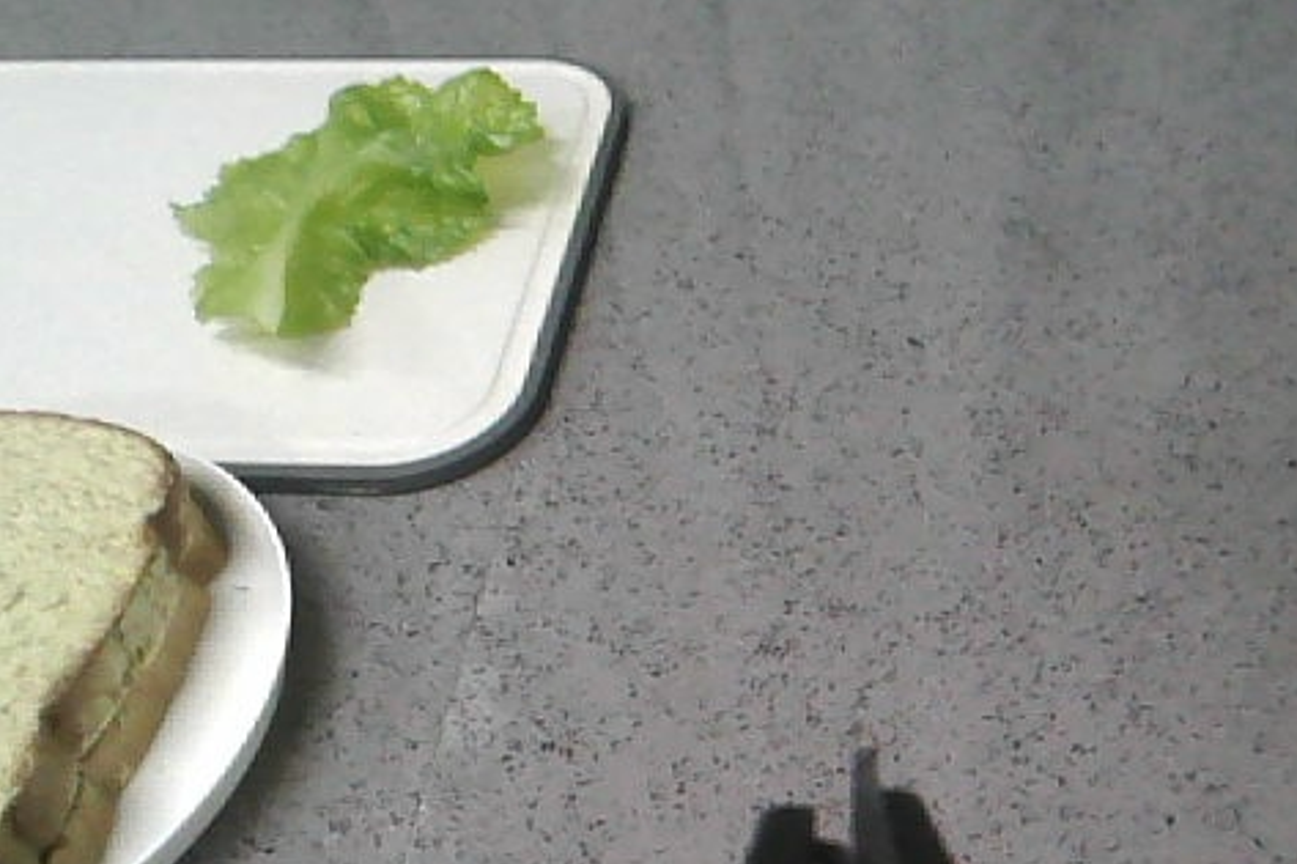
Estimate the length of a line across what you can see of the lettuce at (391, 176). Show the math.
Real size ≈ 13.9 cm
Opposite edges: (194, 300), (520, 96)
Size in pixels = √((520 - 194)² + (300 - 96)²) = 385 px
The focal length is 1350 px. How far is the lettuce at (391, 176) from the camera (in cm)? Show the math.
Distance = focal length × real size / size in pixels = 1350 × 13.9 / 385 = 48.7 cm
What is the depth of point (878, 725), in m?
0.352
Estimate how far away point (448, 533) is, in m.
0.402
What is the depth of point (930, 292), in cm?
46.9
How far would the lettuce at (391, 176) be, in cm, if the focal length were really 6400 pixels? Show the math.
Distance = focal length × real size / size in pixels = 6400 × 13.9 / 385 = 231.1 cm
